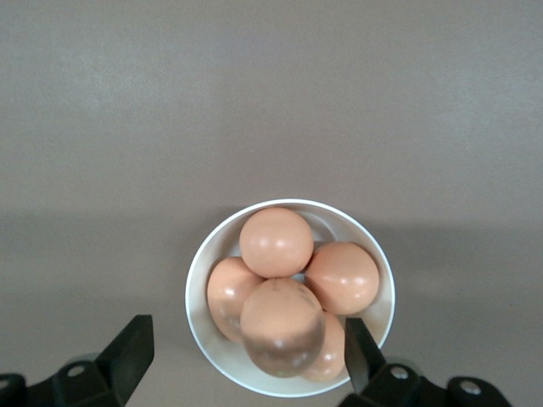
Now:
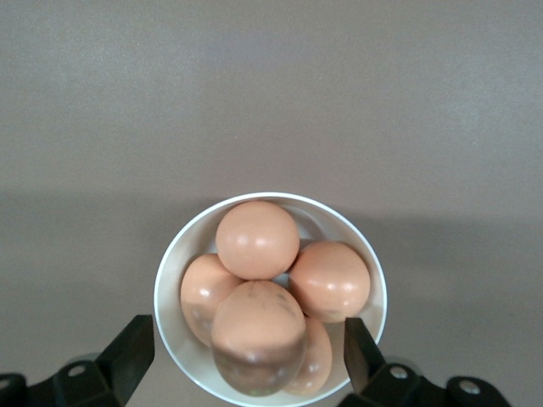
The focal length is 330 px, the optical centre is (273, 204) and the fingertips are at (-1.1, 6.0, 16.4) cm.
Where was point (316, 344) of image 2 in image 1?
[331, 334]
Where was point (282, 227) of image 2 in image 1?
[299, 230]
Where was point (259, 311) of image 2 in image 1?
[284, 303]
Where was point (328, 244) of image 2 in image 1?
[340, 244]
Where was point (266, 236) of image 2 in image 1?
[285, 238]
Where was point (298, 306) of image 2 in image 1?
[316, 299]
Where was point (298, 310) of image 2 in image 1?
[316, 302]
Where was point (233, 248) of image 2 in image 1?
[256, 250]
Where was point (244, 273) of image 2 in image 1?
[266, 272]
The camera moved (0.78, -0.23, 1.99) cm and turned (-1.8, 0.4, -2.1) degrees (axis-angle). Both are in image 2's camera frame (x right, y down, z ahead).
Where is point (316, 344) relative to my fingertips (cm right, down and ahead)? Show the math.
In image 1: (331, 334)
Lens distortion: small
With the camera's turn undone = (331, 334) rotated by (1.8, -0.4, 2.1) degrees = (323, 324)
Disparity in y = 324 - 344 = -20 px
Pixels from centre = 324 - 204 = 120 px
Depth = (focal length · move down - pixels from centre · move ahead) / disparity = (330 · (-0.23) - 120 · 1.99) / (-20) = (-75.9 - 238.8) / (-20) = -314.7 / (-20) = 15.7 cm
Right of the camera = (x - centre x) · depth / focal length = (316 - 273) · 15.7 / 330 = 2.0 cm
Down from the camera = (y - centre y) · depth / focal length = (344 - 204) · 15.7 / 330 = 6.7 cm
From the fingertips = (right, down, depth) - fingertips = (2.0, 6.7, 15.7) - (-1.1, 6.0, 16.4) = (3.1, 0.7, -0.7) cm
Between the fingers? maybe
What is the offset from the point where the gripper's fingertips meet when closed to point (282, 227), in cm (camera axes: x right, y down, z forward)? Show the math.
In image 1: (299, 230)
Lens distortion: small
With the camera's turn undone = (299, 230) rotated by (1.8, -0.4, 2.1) degrees = (296, 220)
Disparity in x = 296 - 282 = 14 px
Pixels from centre = 296 - 273 = 23 px
Depth = (focal length · move right - pixels from centre · move ahead) / disparity = (330 · 0.78 - 23 · 1.99) / 14 = (257.4 - 45.77) / 14 = 211.63 / 14 = 15.1 cm
Right of the camera = (x - centre x) · depth / focal length = (282 - 273) · 15.1 / 330 = 0.4 cm
Down from the camera = (y - centre y) · depth / focal length = (227 - 204) · 15.1 / 330 = 1.1 cm
From the fingertips = (right, down, depth) - fingertips = (0.4, 1.1, 15.1) - (-1.1, 6.0, 16.4) = (1.5, -4.9, -1.3) cm
Between the fingers? no
